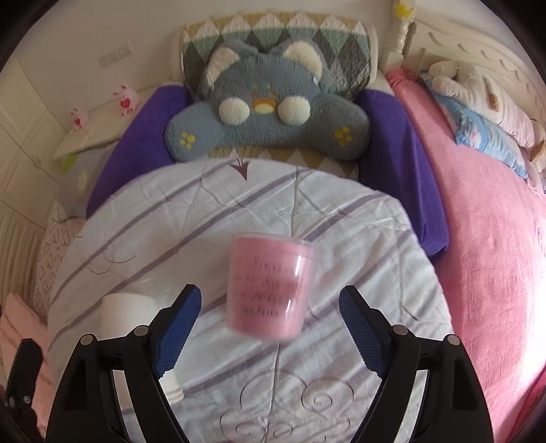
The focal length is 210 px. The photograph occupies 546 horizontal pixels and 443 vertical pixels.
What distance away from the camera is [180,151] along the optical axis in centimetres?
60.3

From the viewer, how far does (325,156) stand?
2.083 ft

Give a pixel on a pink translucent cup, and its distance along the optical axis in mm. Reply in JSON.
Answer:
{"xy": [269, 286], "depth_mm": 128}

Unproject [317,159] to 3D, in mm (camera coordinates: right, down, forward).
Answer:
(156, -238, 635)

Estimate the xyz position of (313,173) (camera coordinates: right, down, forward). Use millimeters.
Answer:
(50, -68, 226)

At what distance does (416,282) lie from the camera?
0.17 meters

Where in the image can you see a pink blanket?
[494,256]

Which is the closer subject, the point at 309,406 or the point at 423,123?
the point at 309,406

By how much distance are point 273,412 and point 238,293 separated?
4.81 inches

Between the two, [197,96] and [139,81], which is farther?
[139,81]

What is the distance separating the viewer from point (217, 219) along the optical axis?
0.681ft

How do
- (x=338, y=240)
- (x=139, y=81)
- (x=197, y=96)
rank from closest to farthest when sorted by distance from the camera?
(x=338, y=240) < (x=197, y=96) < (x=139, y=81)

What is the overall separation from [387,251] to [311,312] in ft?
0.31

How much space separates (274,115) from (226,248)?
51.9 cm

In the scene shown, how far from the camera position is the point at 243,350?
0.16m

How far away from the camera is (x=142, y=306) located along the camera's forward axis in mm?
146

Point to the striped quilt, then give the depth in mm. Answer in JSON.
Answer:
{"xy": [170, 222], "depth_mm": 211}

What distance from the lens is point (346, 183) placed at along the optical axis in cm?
22.3

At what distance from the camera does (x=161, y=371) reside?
60 mm

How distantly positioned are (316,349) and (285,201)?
0.471 ft
